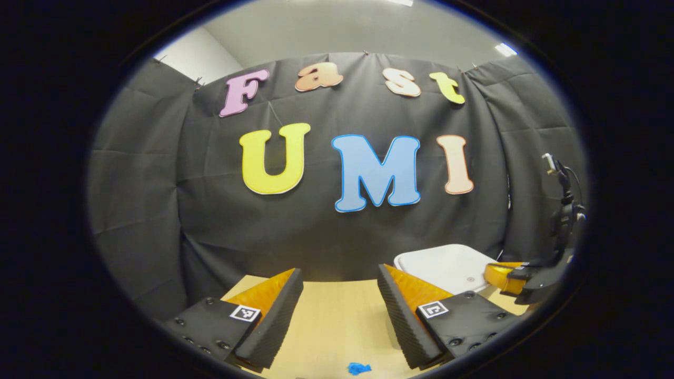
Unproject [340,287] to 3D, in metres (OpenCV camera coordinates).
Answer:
(0.018, 0.417, 0.576)

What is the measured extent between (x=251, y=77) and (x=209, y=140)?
0.409 m

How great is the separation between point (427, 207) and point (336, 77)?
25.85 inches

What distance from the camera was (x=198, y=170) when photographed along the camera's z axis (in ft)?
2.049

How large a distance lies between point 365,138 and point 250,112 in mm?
507

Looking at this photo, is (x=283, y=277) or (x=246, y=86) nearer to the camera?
(x=283, y=277)

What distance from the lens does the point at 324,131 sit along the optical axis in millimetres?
554

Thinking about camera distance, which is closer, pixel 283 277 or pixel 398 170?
pixel 283 277

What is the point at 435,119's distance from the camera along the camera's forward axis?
0.505 metres

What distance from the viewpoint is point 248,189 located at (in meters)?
0.620

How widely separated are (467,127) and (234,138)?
0.984 m

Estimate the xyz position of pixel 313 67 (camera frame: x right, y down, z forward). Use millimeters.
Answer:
(-98, -621, 524)

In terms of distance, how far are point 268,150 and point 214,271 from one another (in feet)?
2.687

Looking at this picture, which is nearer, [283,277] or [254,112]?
[283,277]

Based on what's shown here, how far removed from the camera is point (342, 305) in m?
0.461

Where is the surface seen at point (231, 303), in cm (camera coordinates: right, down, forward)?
(-6.1, 7.3, 6.4)

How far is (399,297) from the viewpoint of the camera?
0.081 metres

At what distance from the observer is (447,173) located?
1.650 ft

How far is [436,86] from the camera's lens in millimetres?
494

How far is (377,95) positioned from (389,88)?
0.068m

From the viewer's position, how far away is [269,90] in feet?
1.792
